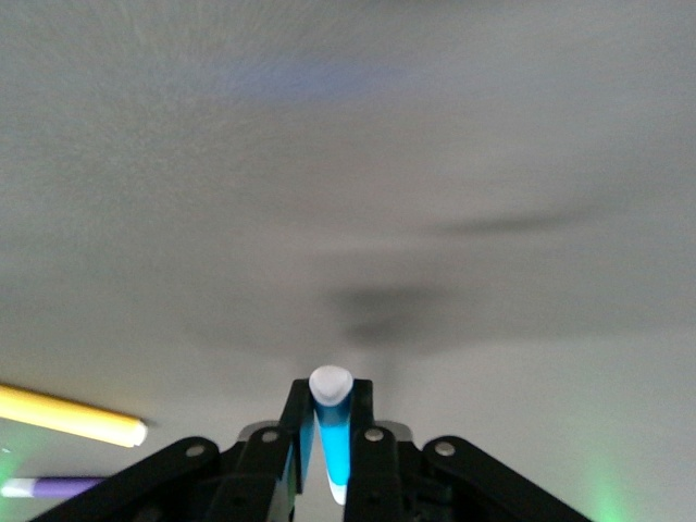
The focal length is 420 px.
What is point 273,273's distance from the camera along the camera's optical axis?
15.4 centimetres

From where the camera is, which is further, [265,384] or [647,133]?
[265,384]

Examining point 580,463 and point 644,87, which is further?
point 580,463

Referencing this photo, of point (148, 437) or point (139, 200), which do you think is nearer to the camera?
point (139, 200)

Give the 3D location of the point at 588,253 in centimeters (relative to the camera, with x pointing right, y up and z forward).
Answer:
(7.8, 0.3, 13.8)

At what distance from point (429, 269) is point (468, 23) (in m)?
0.08

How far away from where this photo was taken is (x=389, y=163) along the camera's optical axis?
11.9cm

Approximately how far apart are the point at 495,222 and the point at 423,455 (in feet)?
0.23

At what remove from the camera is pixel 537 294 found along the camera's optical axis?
15.3 cm

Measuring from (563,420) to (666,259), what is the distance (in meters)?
0.12

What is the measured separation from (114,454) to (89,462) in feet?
0.12

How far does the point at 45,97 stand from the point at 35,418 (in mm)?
210

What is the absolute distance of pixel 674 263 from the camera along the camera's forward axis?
138mm

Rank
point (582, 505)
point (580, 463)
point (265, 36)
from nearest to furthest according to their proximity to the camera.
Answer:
1. point (265, 36)
2. point (580, 463)
3. point (582, 505)

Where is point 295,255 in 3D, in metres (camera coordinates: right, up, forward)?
(-0.019, 0.003, 0.147)

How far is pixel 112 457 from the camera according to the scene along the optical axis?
12.18 inches

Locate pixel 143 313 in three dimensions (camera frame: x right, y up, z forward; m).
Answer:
(-0.088, -0.022, 0.177)

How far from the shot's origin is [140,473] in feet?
0.33

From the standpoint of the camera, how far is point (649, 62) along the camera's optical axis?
0.312 feet

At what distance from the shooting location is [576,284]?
14.8 cm

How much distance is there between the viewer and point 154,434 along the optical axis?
27.1 centimetres

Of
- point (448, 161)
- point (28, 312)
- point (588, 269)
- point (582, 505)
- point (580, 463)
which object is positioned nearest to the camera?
point (448, 161)

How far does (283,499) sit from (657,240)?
0.439ft
